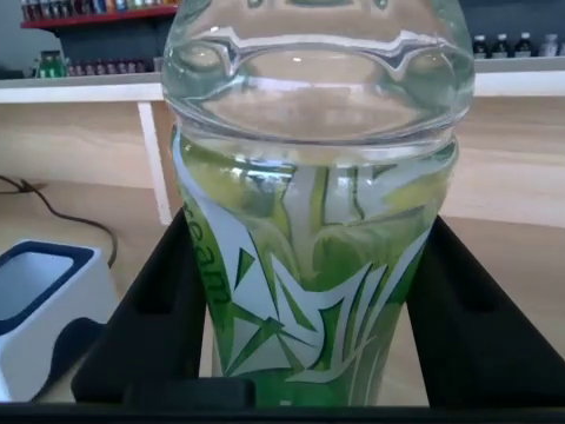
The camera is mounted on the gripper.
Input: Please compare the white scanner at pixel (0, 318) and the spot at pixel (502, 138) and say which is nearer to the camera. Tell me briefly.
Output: It looks like the white scanner at pixel (0, 318) is nearer.
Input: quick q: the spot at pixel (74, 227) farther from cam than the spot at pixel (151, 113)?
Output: Yes.
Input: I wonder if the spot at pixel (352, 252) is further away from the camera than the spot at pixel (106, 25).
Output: No.
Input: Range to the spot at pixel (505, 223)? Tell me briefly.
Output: I'd say 44.9 cm.
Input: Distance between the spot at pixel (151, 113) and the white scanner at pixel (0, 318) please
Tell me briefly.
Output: Estimated: 26.7 cm.
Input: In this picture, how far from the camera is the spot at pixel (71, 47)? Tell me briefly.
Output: About 250.1 cm from the camera.
